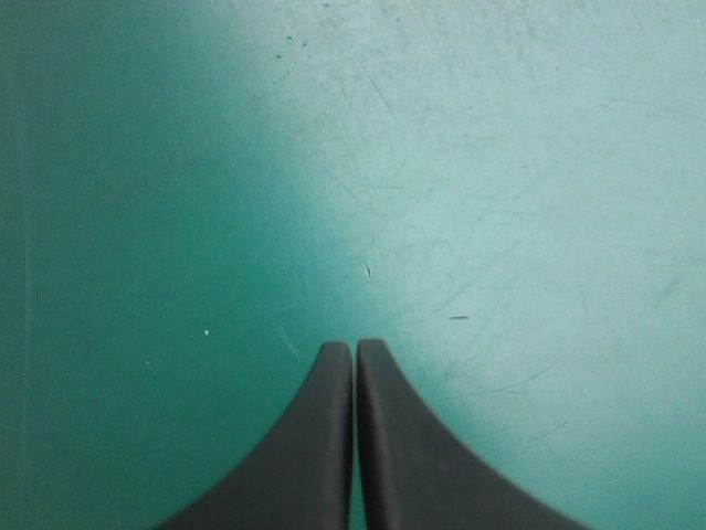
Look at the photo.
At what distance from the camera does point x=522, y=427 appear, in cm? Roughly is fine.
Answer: 25 cm
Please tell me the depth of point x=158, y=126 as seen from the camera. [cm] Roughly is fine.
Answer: 29 cm
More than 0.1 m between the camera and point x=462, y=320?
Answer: yes
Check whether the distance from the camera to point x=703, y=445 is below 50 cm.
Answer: yes
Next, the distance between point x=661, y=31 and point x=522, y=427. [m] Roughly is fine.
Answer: 0.22 m
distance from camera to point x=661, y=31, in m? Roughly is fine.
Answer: 0.29 m
